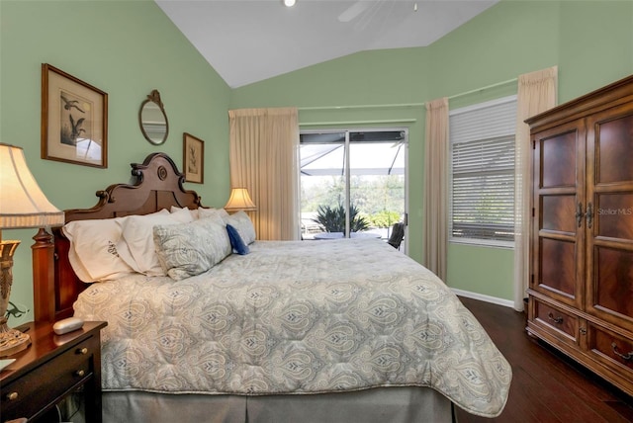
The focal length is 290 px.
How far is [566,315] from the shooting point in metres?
2.09

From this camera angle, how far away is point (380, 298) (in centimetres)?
139

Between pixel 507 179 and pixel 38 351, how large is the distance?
13.1 feet

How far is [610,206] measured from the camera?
179cm

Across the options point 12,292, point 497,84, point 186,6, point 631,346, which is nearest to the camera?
point 12,292

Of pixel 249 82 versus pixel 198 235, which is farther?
pixel 249 82

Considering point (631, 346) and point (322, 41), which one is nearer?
point (631, 346)

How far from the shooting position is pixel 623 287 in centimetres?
171

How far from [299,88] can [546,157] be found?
2987 mm

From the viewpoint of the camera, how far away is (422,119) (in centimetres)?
391

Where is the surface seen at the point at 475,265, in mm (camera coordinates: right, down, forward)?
(1934, 657, 3520)

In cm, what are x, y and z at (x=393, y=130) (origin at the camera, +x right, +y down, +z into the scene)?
(108, -113, 405)

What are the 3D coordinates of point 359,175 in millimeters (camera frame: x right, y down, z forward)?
(626, -525, 4203)

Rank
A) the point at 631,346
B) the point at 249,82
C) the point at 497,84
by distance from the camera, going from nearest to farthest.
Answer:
the point at 631,346, the point at 497,84, the point at 249,82

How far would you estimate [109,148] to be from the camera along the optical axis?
1.95 m

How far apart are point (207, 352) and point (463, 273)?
3272 mm

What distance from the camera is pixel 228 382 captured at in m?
1.35

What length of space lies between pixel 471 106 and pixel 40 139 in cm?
395

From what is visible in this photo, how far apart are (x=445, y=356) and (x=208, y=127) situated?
10.8 feet

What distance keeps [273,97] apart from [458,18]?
2.46 meters

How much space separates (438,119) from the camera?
3711mm

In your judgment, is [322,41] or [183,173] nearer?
[183,173]

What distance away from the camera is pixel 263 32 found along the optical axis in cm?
306
